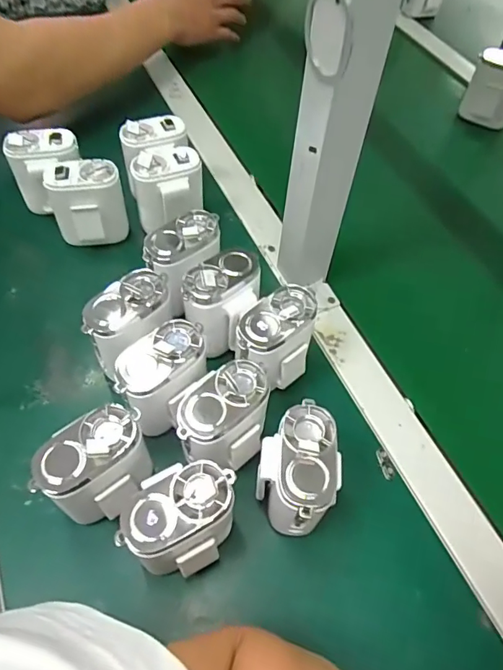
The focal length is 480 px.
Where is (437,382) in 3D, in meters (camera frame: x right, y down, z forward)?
(0.194, 0.049, 0.504)

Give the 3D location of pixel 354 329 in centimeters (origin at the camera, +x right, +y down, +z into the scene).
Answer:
(9.9, -0.5, 46.2)

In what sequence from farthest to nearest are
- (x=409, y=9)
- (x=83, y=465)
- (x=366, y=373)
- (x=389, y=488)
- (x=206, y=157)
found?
(x=409, y=9) → (x=206, y=157) → (x=366, y=373) → (x=389, y=488) → (x=83, y=465)

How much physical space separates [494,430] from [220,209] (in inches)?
14.61

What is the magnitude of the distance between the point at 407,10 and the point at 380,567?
0.90 m

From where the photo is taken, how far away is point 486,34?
0.86m

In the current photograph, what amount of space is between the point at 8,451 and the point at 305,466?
0.24 meters

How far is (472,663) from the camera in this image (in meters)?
0.32

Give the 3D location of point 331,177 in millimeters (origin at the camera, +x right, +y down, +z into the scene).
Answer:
(62, -123, 376)

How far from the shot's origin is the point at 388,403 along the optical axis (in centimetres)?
41.9

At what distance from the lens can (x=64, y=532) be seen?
0.35m

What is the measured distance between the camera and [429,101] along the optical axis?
0.72 m

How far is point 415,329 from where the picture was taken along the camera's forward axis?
51.0cm

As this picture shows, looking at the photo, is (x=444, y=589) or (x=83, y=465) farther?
(x=444, y=589)

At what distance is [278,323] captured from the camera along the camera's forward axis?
36.0cm

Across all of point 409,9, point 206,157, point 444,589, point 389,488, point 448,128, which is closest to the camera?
point 444,589

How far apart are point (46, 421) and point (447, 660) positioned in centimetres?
34.0

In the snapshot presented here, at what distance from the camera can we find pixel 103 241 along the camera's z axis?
0.49 metres

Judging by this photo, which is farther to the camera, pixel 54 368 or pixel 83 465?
pixel 54 368

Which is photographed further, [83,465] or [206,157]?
[206,157]

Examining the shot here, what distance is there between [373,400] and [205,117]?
0.44 m

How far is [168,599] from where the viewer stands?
336 mm

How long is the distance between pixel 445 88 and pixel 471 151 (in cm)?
10.5
